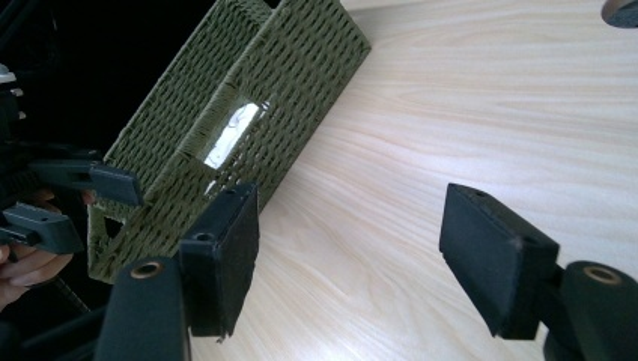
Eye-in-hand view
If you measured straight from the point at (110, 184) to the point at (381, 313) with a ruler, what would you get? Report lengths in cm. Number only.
21.5
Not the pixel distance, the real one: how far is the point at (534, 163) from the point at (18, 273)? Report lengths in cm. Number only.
37.7
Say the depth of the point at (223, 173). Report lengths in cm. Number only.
34.9
